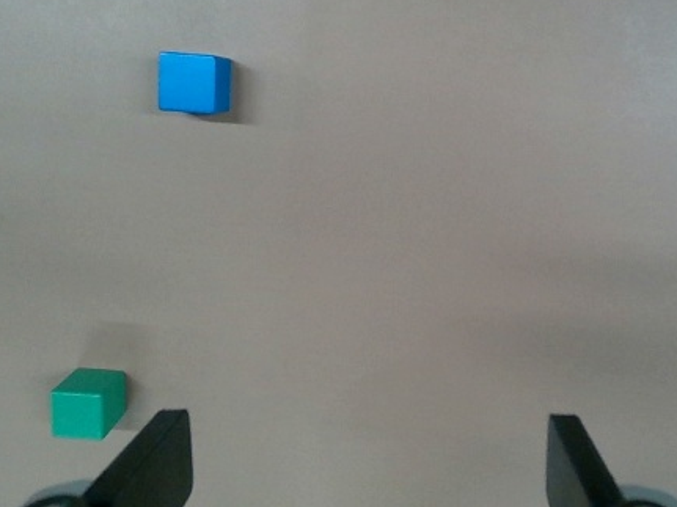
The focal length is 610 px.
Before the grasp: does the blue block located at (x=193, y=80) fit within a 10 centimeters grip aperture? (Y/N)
Y

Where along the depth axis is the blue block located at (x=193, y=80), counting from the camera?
The distance from the camera to the blue block located at (x=193, y=80) is 51.5 centimeters.

